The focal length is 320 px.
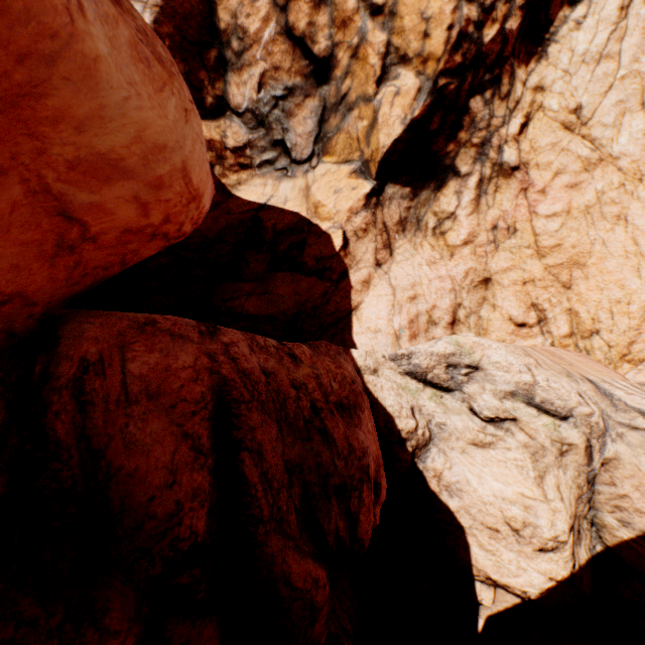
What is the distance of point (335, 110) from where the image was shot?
12.8 meters

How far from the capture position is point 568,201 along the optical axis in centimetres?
1238

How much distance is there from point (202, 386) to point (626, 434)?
10.4 m

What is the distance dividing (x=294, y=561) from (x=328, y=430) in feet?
6.53

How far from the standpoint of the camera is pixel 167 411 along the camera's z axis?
4.59 m

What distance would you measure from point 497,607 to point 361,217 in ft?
43.8

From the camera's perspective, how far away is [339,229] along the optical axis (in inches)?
455

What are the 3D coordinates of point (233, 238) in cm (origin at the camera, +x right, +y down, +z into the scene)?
(-335, -316, 1212)

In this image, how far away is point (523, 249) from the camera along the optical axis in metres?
12.4

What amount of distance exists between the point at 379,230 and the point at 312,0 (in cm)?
836

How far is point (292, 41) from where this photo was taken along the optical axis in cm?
1238

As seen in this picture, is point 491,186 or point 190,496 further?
point 491,186

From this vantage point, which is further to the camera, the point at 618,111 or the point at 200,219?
the point at 618,111

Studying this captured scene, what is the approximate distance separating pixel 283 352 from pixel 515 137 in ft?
40.5

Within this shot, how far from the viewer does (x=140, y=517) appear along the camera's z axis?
3.75 metres

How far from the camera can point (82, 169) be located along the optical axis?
153 inches

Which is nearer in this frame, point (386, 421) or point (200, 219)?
point (200, 219)

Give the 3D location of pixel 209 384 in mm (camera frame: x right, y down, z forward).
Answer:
(-1887, 1032, 5367)

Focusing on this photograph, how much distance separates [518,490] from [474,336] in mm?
4066

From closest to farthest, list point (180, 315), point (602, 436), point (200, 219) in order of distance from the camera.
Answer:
point (200, 219) < point (602, 436) < point (180, 315)

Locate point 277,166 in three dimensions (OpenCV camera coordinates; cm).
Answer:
(-201, -697, 1444)

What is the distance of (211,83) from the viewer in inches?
518

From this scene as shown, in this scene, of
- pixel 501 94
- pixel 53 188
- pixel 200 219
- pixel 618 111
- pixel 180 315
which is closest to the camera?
pixel 53 188
